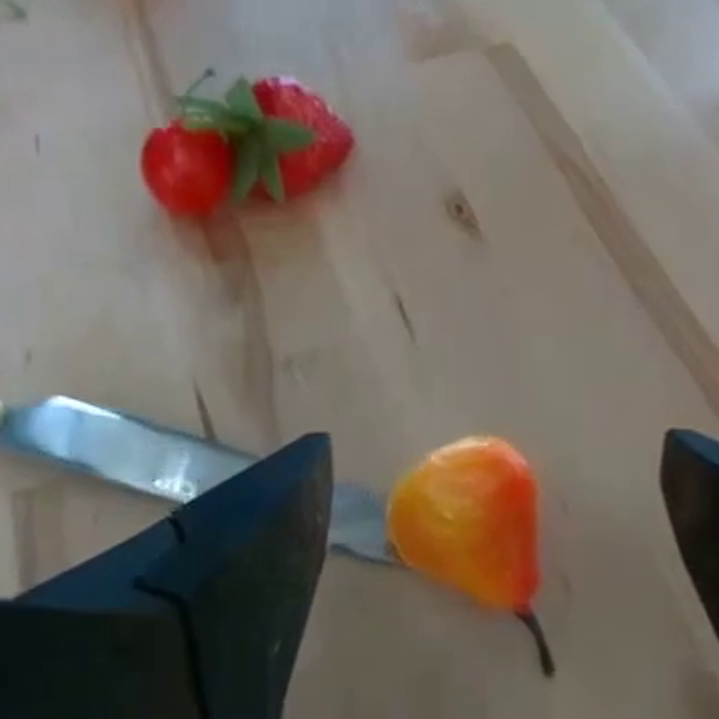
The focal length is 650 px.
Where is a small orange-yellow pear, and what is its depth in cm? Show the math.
Position in the image: (466, 522)
Opposite edges: (406, 564), (535, 553)
Size in pixels = √((535 - 406)² + (564 - 553)²) = 129 px
Physical size ≈ 2.6 cm
Depth = focal length × physical size / size in pixels = 650 × 2.6 / 129 = 13.1 cm
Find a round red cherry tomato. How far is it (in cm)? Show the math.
Position in the image: (186, 168)
Opposite edges: (142, 159), (231, 181)
Size in pixels = √((231 - 142)² + (181 - 159)²) = 92 px
Physical size ≈ 2.4 cm
Depth = focal length × physical size / size in pixels = 650 × 2.4 / 92 = 17.0 cm
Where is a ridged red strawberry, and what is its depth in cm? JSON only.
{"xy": [298, 124], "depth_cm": 16.9}
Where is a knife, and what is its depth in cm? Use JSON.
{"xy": [58, 440], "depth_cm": 14.5}
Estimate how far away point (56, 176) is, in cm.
19.1
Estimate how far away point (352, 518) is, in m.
0.14
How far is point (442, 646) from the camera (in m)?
0.14
